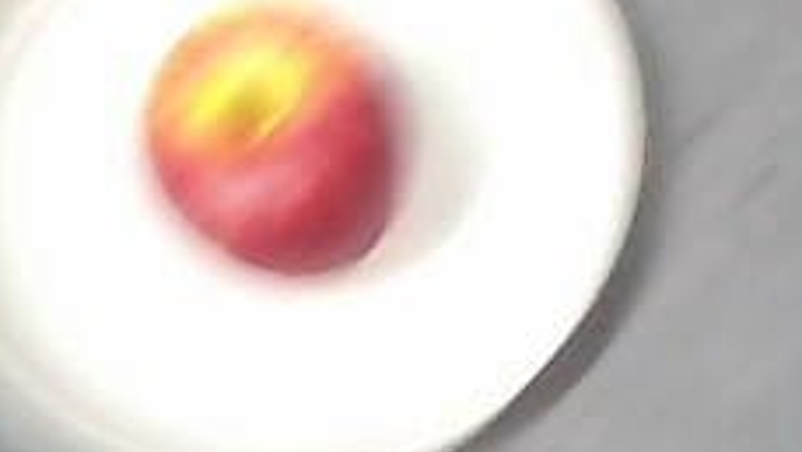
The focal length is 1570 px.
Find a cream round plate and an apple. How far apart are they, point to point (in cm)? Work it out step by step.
Cream round plate: at (166, 376), depth ≈ 44.3 cm
Apple: at (267, 124), depth ≈ 40.1 cm
Offset in the image plane ≈ 7.4 cm
Depth offset = 44.3 - 40.1 = 4.2 cm
Distance = √(offset in the image plane² + depth offset²) = √(7.4² + 4.2²) = 8.5 cm
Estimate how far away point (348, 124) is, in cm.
40.1
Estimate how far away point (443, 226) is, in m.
0.461
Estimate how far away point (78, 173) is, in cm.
46.3
